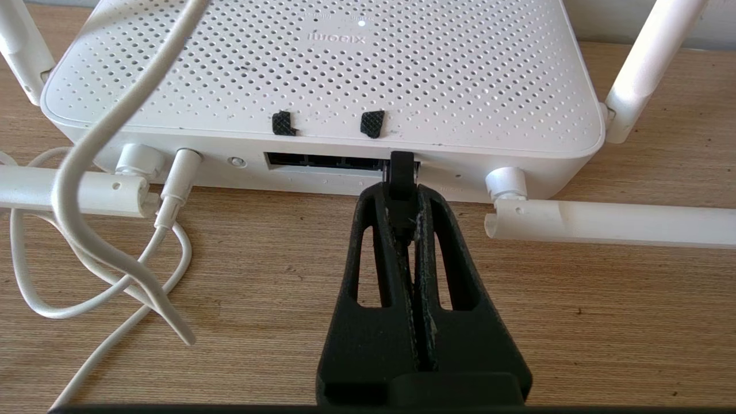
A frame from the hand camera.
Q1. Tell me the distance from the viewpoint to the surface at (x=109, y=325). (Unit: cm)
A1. Approx. 13.8 centimetres

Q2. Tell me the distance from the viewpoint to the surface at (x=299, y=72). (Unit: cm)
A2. Approx. 15.4 centimetres

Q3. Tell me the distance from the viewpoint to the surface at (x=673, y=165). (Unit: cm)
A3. Approx. 18.5 centimetres

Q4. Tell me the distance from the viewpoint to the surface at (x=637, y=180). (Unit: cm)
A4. Approx. 17.9 centimetres

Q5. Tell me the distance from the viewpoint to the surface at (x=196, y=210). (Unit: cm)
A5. Approx. 16.6 centimetres

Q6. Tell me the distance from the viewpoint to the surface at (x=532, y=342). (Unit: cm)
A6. Approx. 13.7 centimetres

